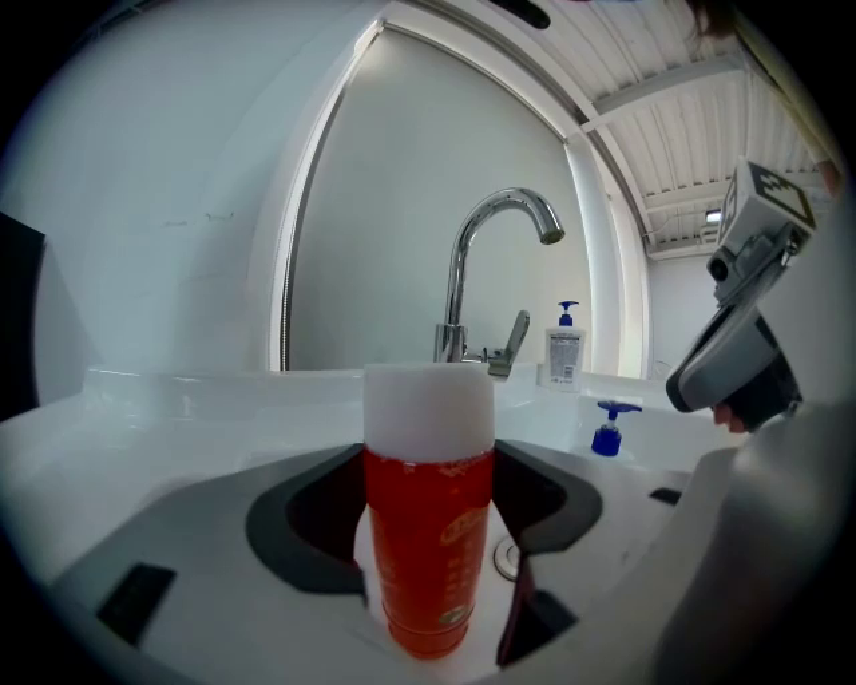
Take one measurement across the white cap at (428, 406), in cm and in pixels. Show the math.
True span ≈ 3.4 cm
Edge pixels: (428, 363), (428, 462)
Span in pixels = 462 - 363 = 99 px
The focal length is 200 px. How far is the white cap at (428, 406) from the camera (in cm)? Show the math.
Depth = focal length × true span / span in pixels = 200 × 3.4 / 99 = 6.9 cm
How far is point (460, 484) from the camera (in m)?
0.065
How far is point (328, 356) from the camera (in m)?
0.366
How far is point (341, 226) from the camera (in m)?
0.368
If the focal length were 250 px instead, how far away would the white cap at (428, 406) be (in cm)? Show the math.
Depth = focal length × true span / span in pixels = 250 × 3.4 / 99 = 8.6 cm
